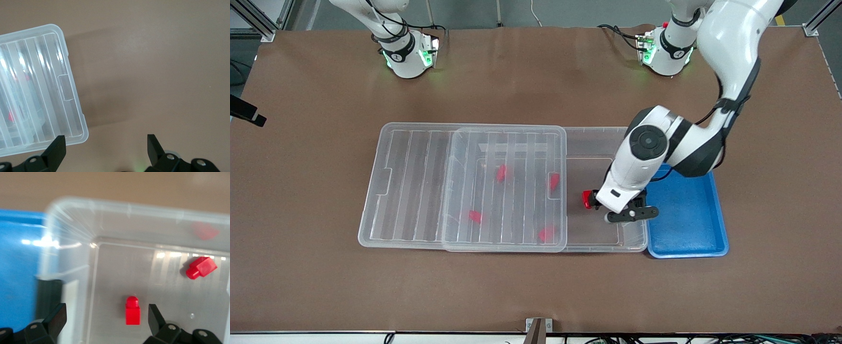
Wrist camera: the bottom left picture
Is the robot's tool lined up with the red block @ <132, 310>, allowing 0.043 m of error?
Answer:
No
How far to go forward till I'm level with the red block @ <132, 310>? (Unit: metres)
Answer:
0.134 m
